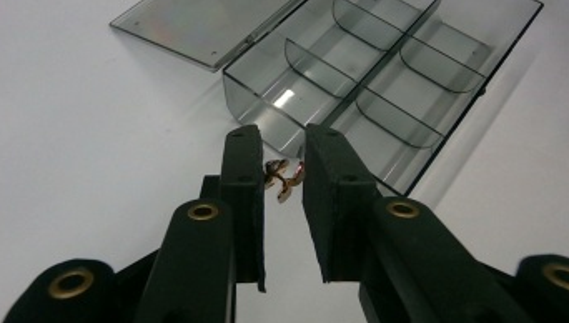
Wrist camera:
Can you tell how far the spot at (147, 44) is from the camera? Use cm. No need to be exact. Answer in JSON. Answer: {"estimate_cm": 28}
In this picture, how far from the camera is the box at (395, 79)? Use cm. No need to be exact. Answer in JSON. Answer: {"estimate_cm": 27}
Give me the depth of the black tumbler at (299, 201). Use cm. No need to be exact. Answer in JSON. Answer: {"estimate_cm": null}
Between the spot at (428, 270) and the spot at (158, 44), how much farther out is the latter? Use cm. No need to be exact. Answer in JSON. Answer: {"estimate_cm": 21}
